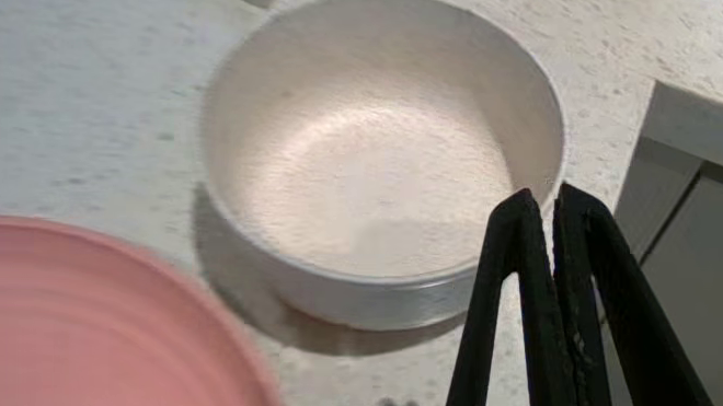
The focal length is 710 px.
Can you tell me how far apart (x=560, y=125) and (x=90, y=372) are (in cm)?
17.2

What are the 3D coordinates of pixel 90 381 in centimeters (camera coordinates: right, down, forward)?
(-8.5, 5.8, 24.4)

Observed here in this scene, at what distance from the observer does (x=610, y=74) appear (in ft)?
1.078

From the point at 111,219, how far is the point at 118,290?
0.044m

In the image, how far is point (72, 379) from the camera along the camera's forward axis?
245mm

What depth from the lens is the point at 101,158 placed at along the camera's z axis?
1.004 ft

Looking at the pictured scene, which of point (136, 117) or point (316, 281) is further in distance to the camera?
point (136, 117)

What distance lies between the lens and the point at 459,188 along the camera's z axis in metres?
0.289

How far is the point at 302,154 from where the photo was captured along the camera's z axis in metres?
0.297

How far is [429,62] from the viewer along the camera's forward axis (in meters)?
0.287

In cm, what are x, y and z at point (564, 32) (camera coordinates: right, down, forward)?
(10.0, -8.5, 34.5)

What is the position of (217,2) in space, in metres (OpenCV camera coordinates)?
(-0.065, -0.093, 0.353)

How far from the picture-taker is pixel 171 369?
24.2cm

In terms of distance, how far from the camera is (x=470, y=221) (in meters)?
0.281

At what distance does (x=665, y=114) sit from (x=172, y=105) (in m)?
0.228

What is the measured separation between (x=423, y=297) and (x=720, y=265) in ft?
0.975

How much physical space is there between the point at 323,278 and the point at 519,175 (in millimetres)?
112

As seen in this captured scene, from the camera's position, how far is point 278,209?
28.2 cm

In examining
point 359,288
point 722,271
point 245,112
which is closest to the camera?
point 359,288

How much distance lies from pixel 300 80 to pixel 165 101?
0.067 m

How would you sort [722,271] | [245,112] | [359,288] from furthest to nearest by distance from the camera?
[722,271], [245,112], [359,288]

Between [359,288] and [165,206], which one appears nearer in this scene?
[359,288]
